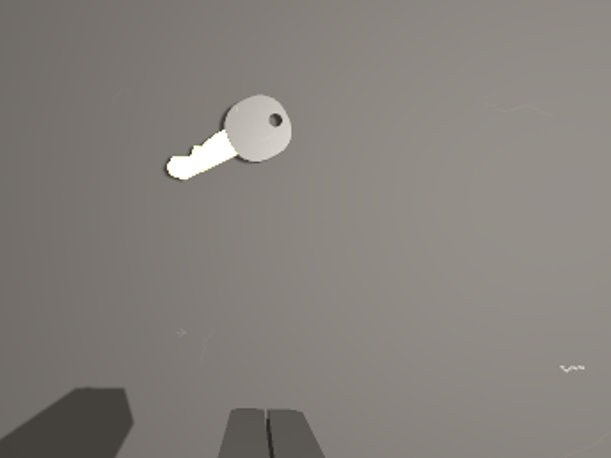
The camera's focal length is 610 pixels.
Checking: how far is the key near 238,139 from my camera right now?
6.9 in.
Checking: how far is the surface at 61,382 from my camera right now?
6.5 in.
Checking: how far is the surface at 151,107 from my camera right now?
6.9 in.
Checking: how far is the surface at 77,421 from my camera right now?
6.5 in.
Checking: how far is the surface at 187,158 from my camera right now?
6.8 in.
